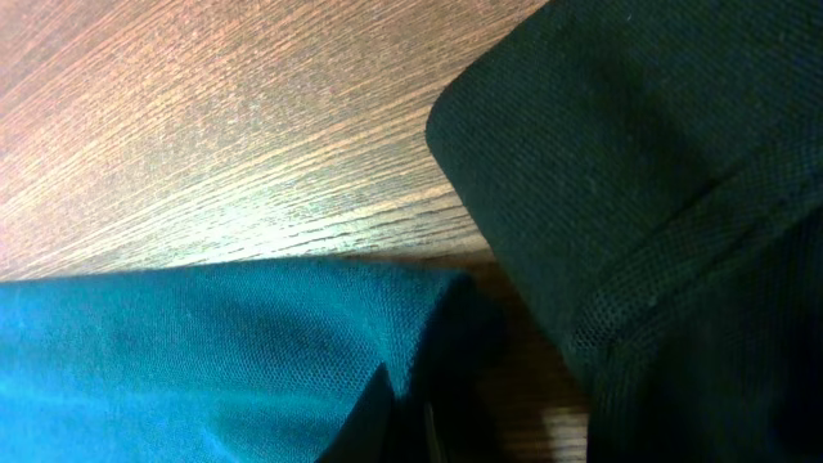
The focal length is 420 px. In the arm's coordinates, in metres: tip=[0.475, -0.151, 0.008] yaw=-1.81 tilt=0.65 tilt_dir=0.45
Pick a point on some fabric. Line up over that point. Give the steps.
Fabric: at (624, 133)
Going straight down, the gripper lands at: (436, 365)
Error right in the image ≈ 0.046 m
Error up in the image ≈ 0.052 m
Image right, in the arm's axes = (cos(yaw), sin(yaw)) = (cos(-1.81), sin(-1.81)) = (-0.237, -0.972)
Image up, in the arm's axes = (-sin(yaw), cos(yaw)) = (0.972, -0.237)
Move = error right × image right + error up × image up = 0.046 × (-0.237, -0.972) + 0.052 × (0.972, -0.237) = (0.040, -0.057) m
New position = tip + move = (0.475, -0.151) + (0.040, -0.057) = (0.515, -0.208) m
Distance to move = √(0.040² + (-0.057)²) = 0.070 m
Lined up before moving (within 0.02 m)? 0.070 ≥ 0.02, so no
